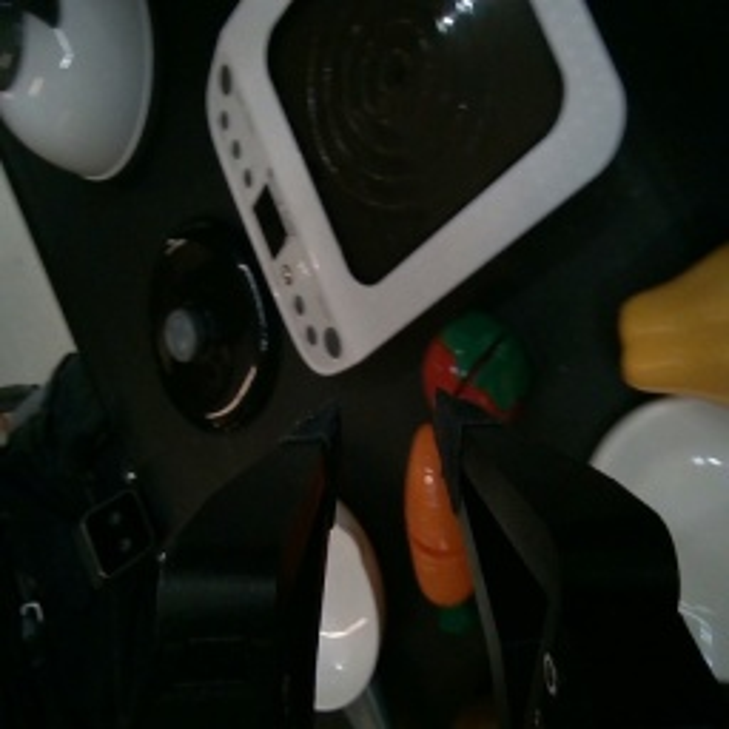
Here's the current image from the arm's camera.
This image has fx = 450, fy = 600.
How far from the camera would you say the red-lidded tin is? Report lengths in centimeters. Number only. not visible
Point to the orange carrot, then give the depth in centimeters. (428, 522), 22.8 cm
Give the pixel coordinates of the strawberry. (479, 368)
